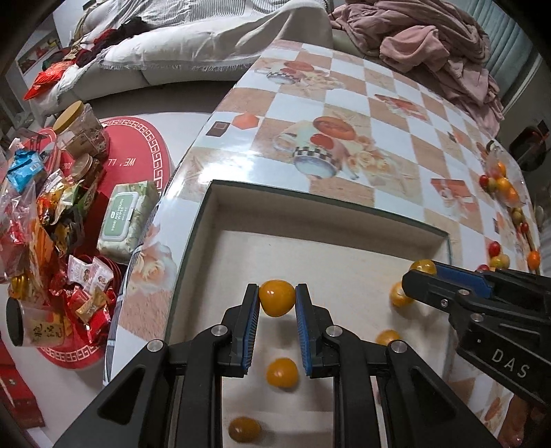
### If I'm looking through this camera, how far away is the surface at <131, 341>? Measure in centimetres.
Estimated at 13.1 centimetres.

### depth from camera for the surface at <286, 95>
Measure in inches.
Estimated at 9.6 inches.

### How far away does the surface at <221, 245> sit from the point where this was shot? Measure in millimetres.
It's roughly 164 millimetres from the lens.

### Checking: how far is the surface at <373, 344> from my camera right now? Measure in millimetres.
About 74 millimetres from the camera.

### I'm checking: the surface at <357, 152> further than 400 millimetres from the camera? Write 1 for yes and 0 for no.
0

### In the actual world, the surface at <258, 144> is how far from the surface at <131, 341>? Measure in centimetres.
~22.4 centimetres

